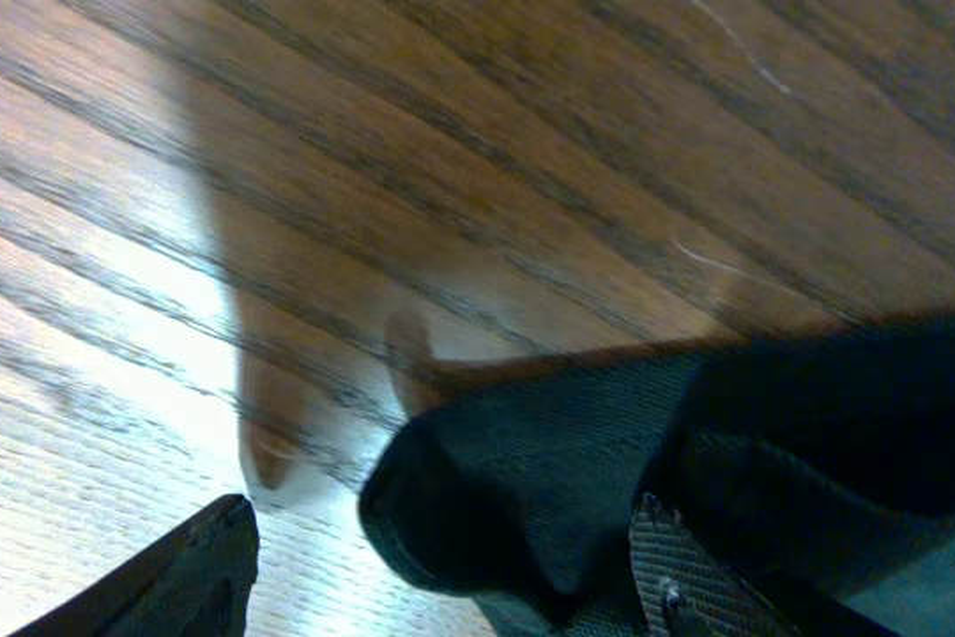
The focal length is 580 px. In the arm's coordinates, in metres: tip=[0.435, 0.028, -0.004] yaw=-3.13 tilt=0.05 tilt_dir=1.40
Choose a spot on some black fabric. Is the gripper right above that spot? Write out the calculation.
Black fabric: pixel (816, 443)
Spot straight below the gripper: (439, 505)
Offset right in the image ≈ 0.060 m
Offset up in the image ≈ 0.015 m
Image right, in the arm's axes = (cos(yaw), sin(yaw)) = (cos(-3.13), sin(-3.13)) = (-1.000, -0.012)
Image up, in the arm's axes = (-sin(yaw), cos(yaw)) = (0.012, -1.000)
Move = offset right × image right + offset up × image up = 0.060 × (-1.000, -0.012) + 0.015 × (0.012, -1.000) = (-0.060, -0.016) m
Goal = tip + move = (0.435, 0.028) + (-0.060, -0.016) = (0.375, 0.012) m
Distance to move = √((-0.060)² + (-0.016)²) = 0.062 m
Lined up (within 0.02 m)? 0.062 ≥ 0.02, so no
